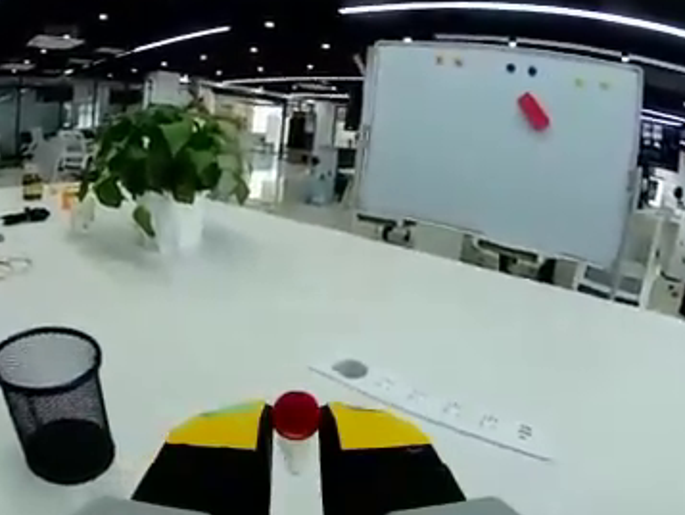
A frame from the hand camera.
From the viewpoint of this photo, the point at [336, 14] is 419.5 centimeters away.
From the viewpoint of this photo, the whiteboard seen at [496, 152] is 115.0 centimeters away.
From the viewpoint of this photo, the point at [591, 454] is 32.9 centimeters away.
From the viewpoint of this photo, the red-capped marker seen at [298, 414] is 10.9 centimeters away.
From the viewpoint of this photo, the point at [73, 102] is 431.5 centimeters away.
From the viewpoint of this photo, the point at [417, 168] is 129.6 centimeters away.
